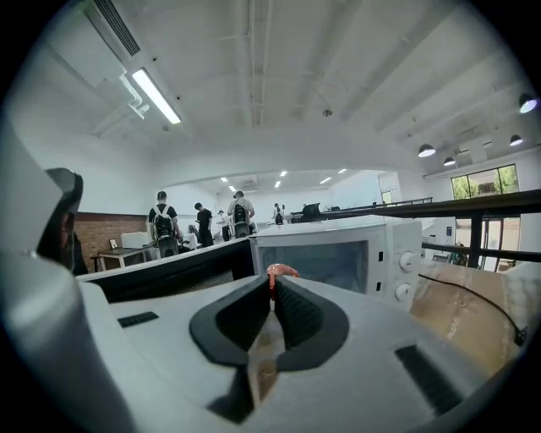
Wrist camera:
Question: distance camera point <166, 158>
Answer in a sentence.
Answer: In camera coordinates, point <166, 158> has a depth of 8.8 feet.

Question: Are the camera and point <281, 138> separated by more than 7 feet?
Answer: Yes

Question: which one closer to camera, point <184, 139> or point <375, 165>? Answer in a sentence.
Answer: Out of point <184, 139> and point <375, 165>, closest to the camera is point <184, 139>.

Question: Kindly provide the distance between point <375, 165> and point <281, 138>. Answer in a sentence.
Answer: The actual distance between point <375, 165> and point <281, 138> is close to 10.1 feet.

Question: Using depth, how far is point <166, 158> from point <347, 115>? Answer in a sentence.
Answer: distance from point <166, 158> to point <347, 115> is roughly 16.6 feet

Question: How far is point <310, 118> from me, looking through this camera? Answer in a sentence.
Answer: Looking through the camera, point <310, 118> is about 9.5 feet away.

